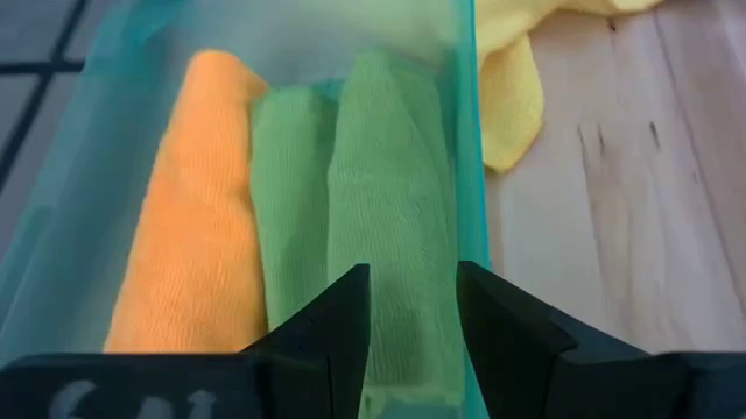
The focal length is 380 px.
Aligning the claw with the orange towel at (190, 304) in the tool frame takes 0.086 m left and 0.032 m down.
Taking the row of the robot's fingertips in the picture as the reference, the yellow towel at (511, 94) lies above it.
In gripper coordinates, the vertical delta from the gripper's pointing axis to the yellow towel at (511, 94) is 0.046 m up.
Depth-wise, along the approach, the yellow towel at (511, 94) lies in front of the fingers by 0.124 m.
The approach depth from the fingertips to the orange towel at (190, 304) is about 0.035 m.
